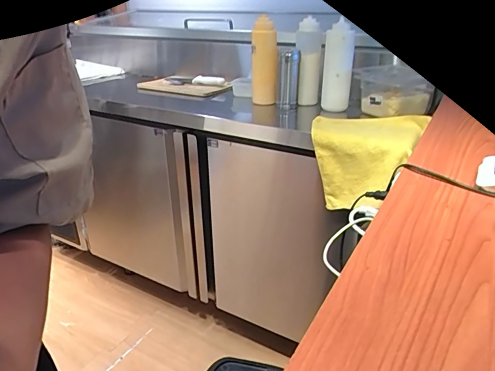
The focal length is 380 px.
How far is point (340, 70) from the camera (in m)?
0.970
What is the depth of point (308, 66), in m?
1.032
